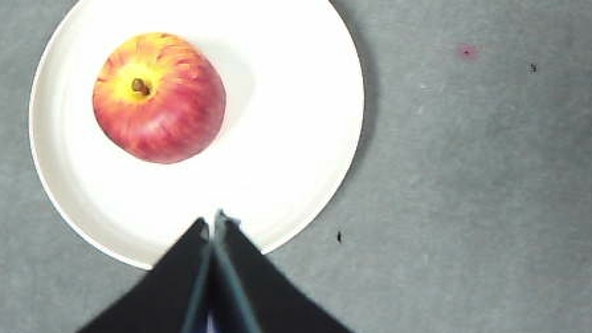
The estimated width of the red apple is 73 mm.
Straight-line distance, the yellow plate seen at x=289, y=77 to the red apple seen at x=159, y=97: 97 mm.
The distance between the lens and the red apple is 312 mm.
